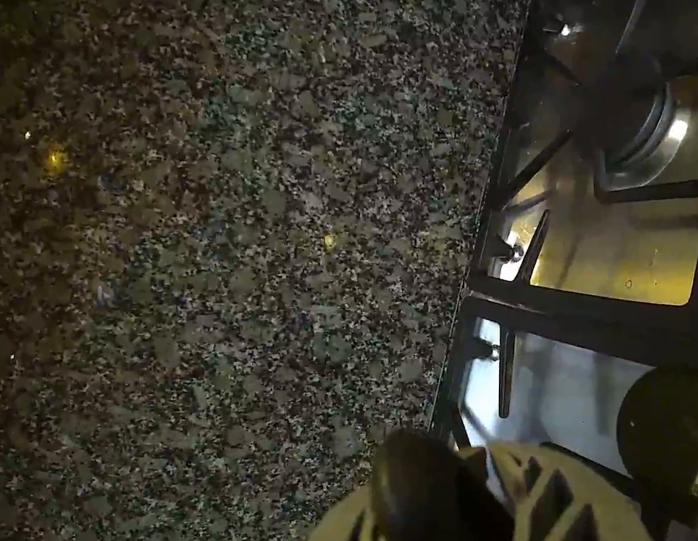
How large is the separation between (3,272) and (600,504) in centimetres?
45.9

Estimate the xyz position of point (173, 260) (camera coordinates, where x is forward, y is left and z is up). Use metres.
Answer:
(0.479, 0.136, 0.008)

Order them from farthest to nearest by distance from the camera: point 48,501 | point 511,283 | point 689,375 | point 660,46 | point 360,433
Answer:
1. point 360,433
2. point 48,501
3. point 511,283
4. point 660,46
5. point 689,375

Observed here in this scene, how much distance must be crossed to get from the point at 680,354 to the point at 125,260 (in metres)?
0.390

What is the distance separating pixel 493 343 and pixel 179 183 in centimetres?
27.0

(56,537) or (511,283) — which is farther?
(56,537)

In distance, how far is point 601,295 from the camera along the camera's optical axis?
12.98 inches

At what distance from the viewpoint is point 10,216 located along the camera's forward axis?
44.4cm

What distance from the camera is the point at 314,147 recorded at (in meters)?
0.508

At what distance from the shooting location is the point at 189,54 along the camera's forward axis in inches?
18.79

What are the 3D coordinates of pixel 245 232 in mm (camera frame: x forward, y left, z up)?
(494, 85, 31)

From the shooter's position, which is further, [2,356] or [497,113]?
[497,113]

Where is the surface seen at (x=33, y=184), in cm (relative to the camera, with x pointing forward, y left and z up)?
(44.8, 23.0, 6.2)

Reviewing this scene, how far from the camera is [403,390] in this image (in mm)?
538

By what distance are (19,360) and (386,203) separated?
309 mm

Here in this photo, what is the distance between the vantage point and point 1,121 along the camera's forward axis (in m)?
0.439

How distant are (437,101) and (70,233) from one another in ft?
1.052

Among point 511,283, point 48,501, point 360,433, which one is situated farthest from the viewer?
point 360,433

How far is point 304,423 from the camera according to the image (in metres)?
0.512

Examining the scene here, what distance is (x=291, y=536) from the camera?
51.1 cm

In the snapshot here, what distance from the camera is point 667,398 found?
138 millimetres

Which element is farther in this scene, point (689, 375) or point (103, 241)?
point (103, 241)

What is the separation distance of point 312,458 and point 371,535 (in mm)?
439
